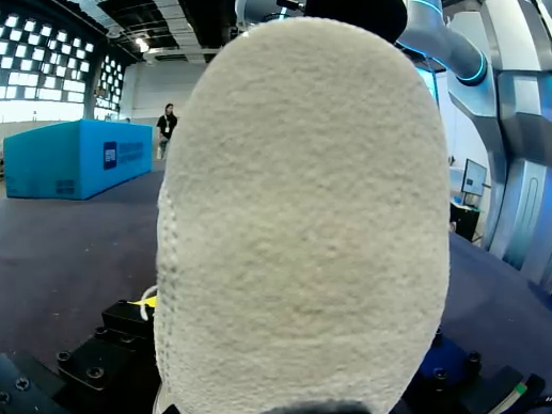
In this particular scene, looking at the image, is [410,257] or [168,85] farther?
[168,85]

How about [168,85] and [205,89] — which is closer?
[205,89]

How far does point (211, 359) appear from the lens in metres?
0.039

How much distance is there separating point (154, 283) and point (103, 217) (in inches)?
6.90

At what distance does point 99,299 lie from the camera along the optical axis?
109 mm

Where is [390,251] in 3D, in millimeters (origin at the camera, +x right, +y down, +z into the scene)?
(23, 9, 40)

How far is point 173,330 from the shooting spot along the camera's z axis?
1.65 inches

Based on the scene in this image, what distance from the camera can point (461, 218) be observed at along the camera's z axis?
1741 millimetres

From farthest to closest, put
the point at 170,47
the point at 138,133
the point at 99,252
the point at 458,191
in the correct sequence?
1. the point at 170,47
2. the point at 458,191
3. the point at 138,133
4. the point at 99,252

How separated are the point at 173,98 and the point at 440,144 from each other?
7429 mm

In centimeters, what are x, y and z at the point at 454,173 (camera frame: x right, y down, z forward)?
(227.9, -42.4, 219.8)

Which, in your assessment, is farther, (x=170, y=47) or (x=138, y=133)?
(x=170, y=47)

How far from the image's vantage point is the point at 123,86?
5.158 meters

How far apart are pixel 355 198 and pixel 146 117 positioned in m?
7.452

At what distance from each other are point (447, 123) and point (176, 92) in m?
6.943

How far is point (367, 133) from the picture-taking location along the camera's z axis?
0.041 meters

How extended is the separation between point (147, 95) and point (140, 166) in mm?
7009

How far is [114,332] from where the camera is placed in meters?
0.052

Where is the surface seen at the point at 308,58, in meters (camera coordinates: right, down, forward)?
(0.007, -0.032, 0.041)

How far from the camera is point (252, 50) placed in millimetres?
42

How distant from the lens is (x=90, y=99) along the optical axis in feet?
14.078

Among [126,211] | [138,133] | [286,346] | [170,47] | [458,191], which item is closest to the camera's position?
[286,346]

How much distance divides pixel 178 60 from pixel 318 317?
789.6 centimetres
